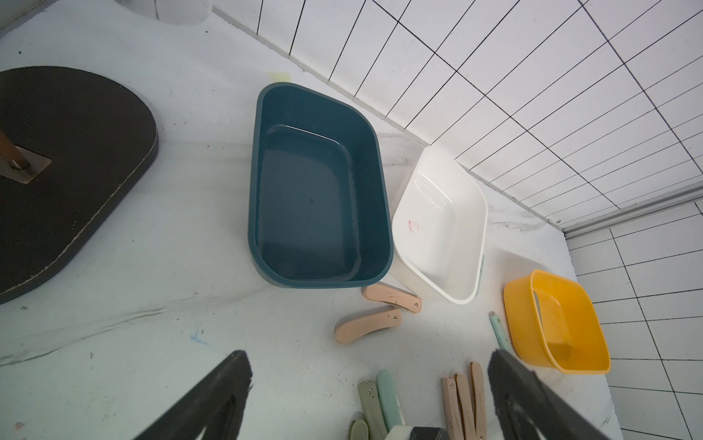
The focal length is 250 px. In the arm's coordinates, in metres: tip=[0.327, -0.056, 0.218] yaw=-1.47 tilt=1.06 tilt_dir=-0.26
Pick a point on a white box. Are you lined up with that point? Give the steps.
White box: at (475, 190)
Spot straight below the gripper: (255, 360)
Error right in the picture ~ 0.333 m
Error up in the picture ~ 0.269 m
Picture right, in the arm's axes = (cos(yaw), sin(yaw)) = (cos(-1.47), sin(-1.47)) = (0.101, -0.995)
Picture up, in the arm's axes = (-sin(yaw), cos(yaw)) = (0.995, 0.101)
Move = error right * picture right + error up * picture up = 0.333 * (0.101, -0.995) + 0.269 * (0.995, 0.101) = (0.301, -0.304) m
New position = tip + move = (0.327, -0.056) + (0.301, -0.304) = (0.628, -0.360) m
Length of the move = sqrt(0.301**2 + (-0.304)**2) = 0.428 m
Lined up (within 0.02 m)? 0.428 >= 0.02, so no
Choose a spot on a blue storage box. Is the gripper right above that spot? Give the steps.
Blue storage box: at (318, 98)
Spot straight below the gripper: (255, 360)
Error right in the picture ~ 0.011 m
Error up in the picture ~ 0.293 m
Picture right, in the arm's axes = (cos(yaw), sin(yaw)) = (cos(-1.47), sin(-1.47)) = (0.101, -0.995)
Picture up, in the arm's axes = (-sin(yaw), cos(yaw)) = (0.995, 0.101)
Move = error right * picture right + error up * picture up = 0.011 * (0.101, -0.995) + 0.293 * (0.995, 0.101) = (0.293, 0.019) m
New position = tip + move = (0.327, -0.056) + (0.293, 0.019) = (0.620, -0.037) m
Length of the move = sqrt(0.293**2 + 0.019**2) = 0.294 m
Lined up (within 0.02 m)? 0.294 >= 0.02, so no
